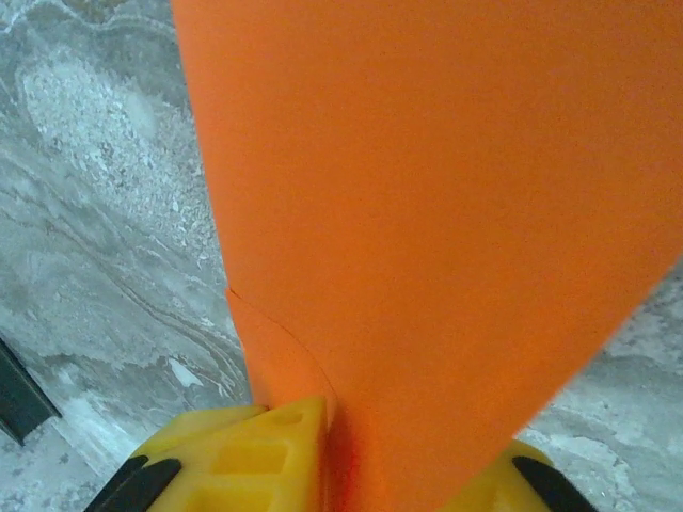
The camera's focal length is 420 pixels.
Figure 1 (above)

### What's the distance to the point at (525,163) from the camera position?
2.5in.

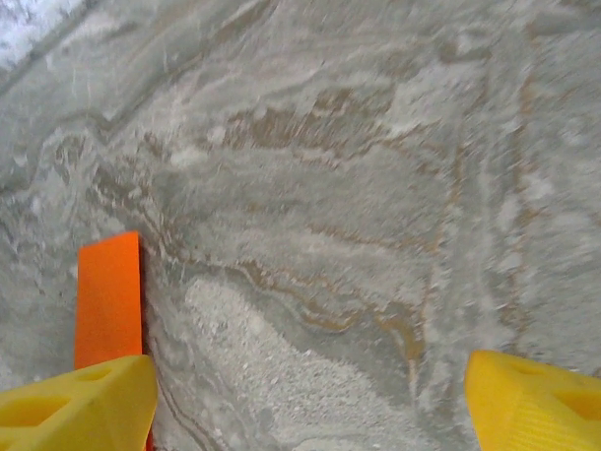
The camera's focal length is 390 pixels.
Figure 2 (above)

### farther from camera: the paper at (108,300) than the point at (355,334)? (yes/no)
Yes.

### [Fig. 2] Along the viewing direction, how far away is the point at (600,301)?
6.0in.

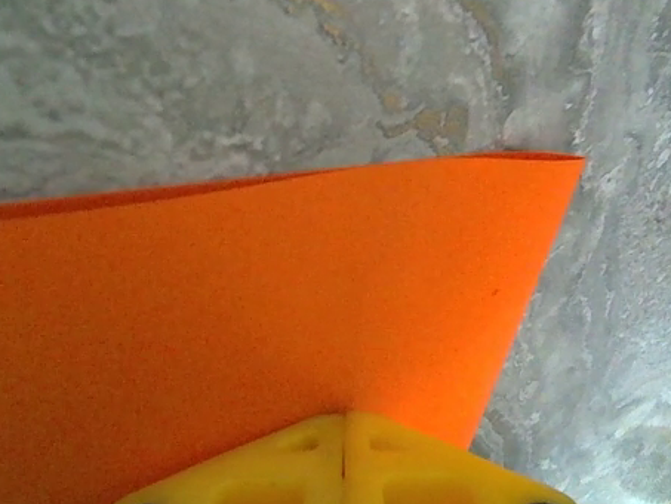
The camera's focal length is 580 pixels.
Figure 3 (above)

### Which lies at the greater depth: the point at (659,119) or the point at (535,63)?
The point at (659,119).

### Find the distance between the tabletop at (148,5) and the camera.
1.8in.

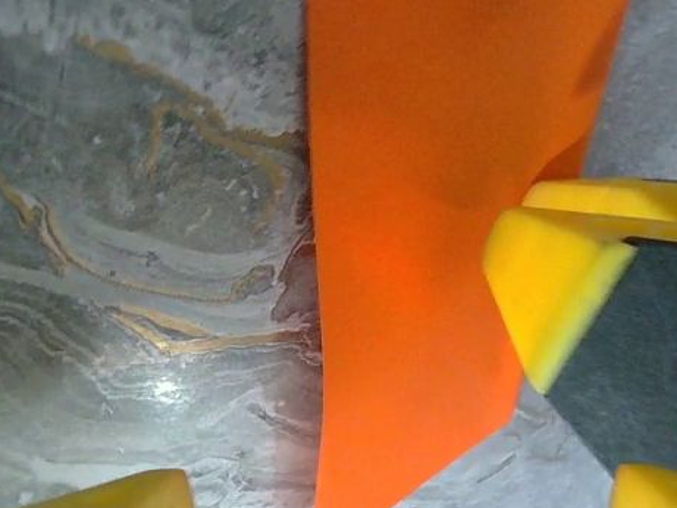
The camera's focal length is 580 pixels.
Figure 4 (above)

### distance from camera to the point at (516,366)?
7.7in.

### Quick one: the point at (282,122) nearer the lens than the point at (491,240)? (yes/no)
Yes.

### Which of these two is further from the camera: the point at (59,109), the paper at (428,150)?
The paper at (428,150).

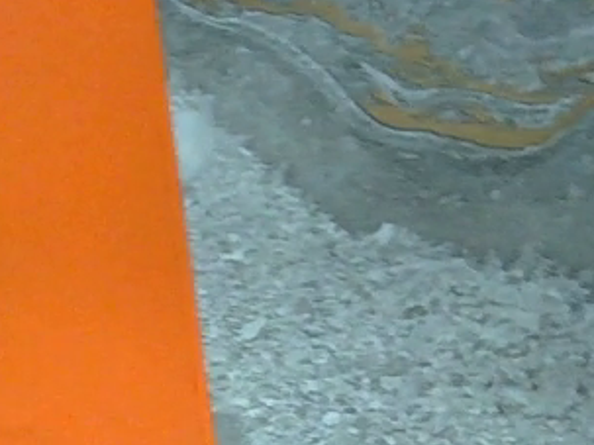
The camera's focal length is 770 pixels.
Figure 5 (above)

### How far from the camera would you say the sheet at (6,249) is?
6.2in.

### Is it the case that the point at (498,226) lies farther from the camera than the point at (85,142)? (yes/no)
No.

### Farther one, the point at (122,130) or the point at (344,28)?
The point at (122,130).

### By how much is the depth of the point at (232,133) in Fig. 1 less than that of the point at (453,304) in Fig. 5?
1.0in.

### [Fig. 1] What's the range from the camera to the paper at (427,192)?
2.9in.

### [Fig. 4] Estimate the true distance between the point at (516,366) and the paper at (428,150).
3.9in.

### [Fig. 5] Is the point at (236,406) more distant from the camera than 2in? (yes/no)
Yes.

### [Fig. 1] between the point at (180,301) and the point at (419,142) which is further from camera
The point at (180,301).

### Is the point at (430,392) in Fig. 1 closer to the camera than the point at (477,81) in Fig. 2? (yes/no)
Yes.

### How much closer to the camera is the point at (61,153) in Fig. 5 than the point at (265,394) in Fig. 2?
3.3in.

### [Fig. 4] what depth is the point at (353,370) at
5.7in.

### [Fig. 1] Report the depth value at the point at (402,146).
2.8in.

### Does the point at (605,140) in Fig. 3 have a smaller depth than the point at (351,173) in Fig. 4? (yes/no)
Yes.

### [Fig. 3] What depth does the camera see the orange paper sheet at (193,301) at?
2.4in.

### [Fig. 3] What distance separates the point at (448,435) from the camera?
4.5in.

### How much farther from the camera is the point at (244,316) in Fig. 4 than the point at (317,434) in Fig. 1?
1.8in.

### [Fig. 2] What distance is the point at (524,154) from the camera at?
6.8in.

